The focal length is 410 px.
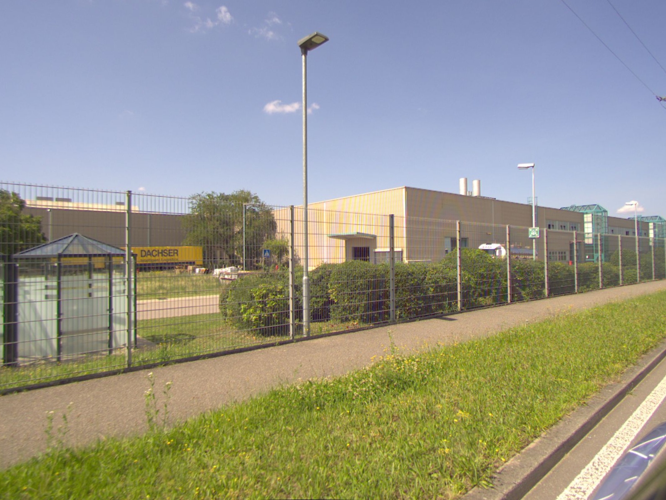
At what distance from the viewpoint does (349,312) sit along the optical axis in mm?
10347

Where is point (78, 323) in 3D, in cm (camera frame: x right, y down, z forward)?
(-571, 159, 900)

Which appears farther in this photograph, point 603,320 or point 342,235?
point 342,235

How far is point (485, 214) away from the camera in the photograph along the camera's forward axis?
201ft

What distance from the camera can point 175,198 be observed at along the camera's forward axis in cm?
527

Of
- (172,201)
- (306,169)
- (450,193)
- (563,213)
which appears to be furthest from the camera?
(563,213)

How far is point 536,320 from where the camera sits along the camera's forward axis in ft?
25.5

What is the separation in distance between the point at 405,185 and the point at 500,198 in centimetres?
2172

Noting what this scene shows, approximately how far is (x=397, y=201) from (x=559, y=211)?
4262cm

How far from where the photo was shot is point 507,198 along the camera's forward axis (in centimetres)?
6547

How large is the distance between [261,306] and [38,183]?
5124 mm

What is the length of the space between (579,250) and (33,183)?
52.7 feet

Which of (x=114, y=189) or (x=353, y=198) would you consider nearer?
(x=114, y=189)

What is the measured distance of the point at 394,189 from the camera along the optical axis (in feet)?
168

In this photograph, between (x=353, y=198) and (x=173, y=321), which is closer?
(x=173, y=321)

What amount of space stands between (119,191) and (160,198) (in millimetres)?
514

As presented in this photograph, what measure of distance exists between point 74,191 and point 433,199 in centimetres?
5172

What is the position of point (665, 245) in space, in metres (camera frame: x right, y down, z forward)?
(17.31, -0.22, 22.57)

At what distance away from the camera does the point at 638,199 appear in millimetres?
46837

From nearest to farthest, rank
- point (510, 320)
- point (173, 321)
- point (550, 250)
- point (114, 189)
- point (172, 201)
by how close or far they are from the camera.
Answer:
point (114, 189), point (172, 201), point (510, 320), point (550, 250), point (173, 321)

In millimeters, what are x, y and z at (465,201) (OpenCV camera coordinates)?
(18238, -6538, 58309)

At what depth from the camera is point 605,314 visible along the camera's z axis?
878 centimetres

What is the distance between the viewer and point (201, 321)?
1441 centimetres
